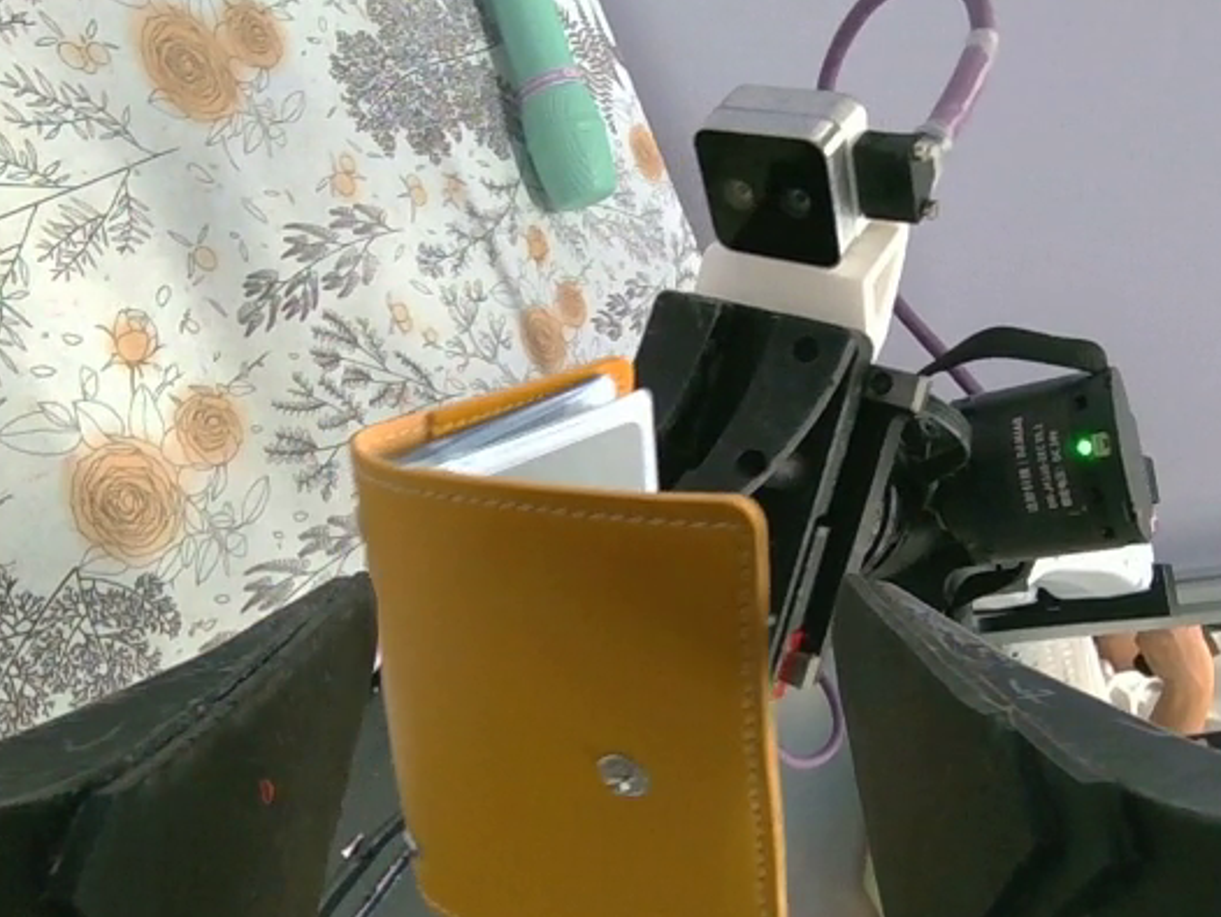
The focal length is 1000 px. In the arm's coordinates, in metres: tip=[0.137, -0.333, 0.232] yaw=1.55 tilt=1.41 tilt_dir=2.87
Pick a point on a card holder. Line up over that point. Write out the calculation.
Card holder: at (590, 702)
Spot straight below the gripper: (610, 602)
Error right in the picture ~ 0.014 m
Error up in the picture ~ -0.011 m
Picture right, in the arm's axes = (cos(yaw), sin(yaw)) = (cos(1.55), sin(1.55)) = (0.021, 1.000)
Picture up, in the arm's axes = (-sin(yaw), cos(yaw)) = (-1.000, 0.021)
Move = error right * picture right + error up * picture up = 0.014 * (0.021, 1.000) + (-0.011) * (-1.000, 0.021) = (0.011, 0.014) m
New position = tip + move = (0.137, -0.333) + (0.011, 0.014) = (0.148, -0.319) m
Distance to move = sqrt(0.011**2 + 0.014**2) = 0.018 m
Already lined up (within 0.02 m)? 0.018 < 0.02, so yes
